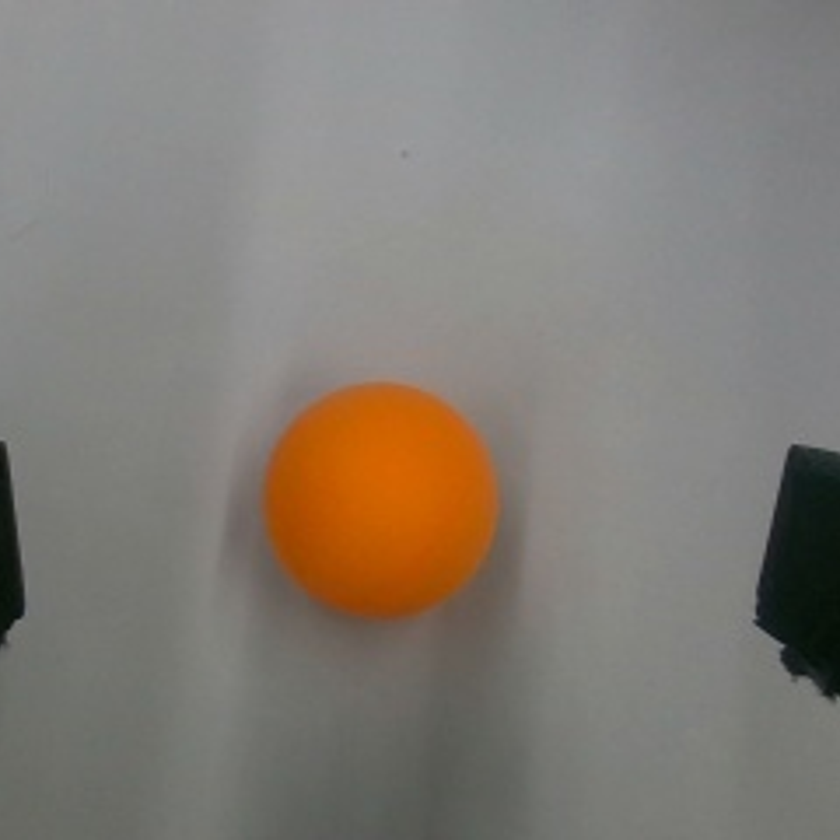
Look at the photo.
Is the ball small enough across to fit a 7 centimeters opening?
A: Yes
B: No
A
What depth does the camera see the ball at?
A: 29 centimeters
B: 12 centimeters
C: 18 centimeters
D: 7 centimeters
B
